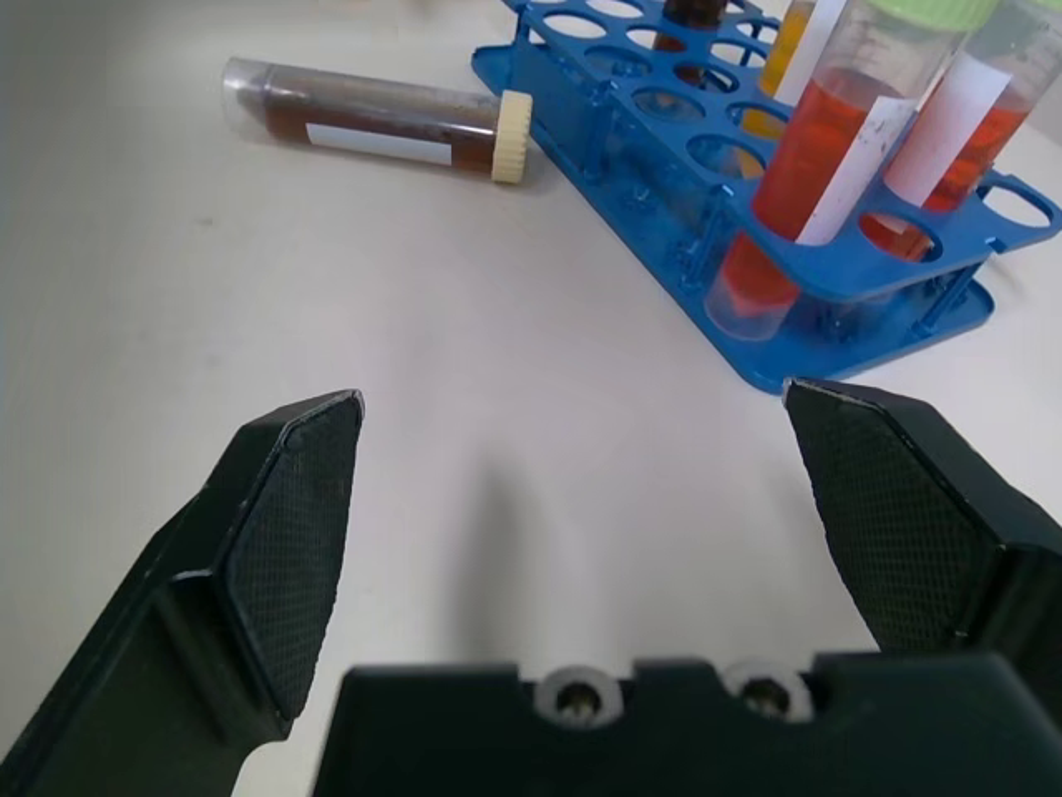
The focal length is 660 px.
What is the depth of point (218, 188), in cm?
23.0
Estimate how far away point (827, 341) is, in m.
0.228
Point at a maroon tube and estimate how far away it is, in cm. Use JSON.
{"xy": [357, 123], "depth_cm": 24.0}
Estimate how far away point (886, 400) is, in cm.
8.0
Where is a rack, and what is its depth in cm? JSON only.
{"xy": [618, 120], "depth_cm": 25.3}
